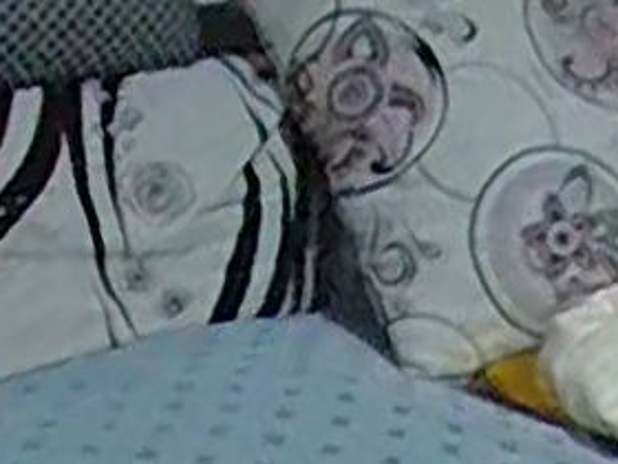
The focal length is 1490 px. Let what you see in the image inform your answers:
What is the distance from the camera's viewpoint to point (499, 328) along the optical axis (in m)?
1.45

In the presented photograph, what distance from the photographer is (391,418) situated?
3.939 ft

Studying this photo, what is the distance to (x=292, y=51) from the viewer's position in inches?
60.18

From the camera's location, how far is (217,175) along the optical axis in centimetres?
148.9

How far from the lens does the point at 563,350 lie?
4.366 ft

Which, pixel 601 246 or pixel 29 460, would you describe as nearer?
pixel 29 460

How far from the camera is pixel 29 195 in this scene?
4.624 feet

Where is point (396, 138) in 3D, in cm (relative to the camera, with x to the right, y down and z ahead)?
(8.6, -9.2, 146.3)

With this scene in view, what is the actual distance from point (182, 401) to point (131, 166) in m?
0.32

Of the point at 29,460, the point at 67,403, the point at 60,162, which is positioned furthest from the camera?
the point at 60,162

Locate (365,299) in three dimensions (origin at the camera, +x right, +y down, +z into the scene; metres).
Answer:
(0.058, 0.070, 1.539)

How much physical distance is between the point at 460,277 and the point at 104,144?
0.37m

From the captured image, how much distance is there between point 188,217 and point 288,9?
0.25m

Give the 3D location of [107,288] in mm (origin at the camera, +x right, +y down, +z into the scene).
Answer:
(-193, 54, 1421)

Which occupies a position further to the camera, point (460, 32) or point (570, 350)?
point (460, 32)

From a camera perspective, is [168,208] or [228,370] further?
[168,208]

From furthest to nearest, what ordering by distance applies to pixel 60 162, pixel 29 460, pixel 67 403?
pixel 60 162, pixel 67 403, pixel 29 460

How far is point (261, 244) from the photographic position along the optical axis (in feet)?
4.97

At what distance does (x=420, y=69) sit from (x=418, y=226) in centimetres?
15.9

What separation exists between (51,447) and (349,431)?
0.767 ft

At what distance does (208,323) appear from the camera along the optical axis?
147.0 centimetres

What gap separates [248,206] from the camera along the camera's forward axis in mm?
1514

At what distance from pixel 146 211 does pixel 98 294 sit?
0.09 meters
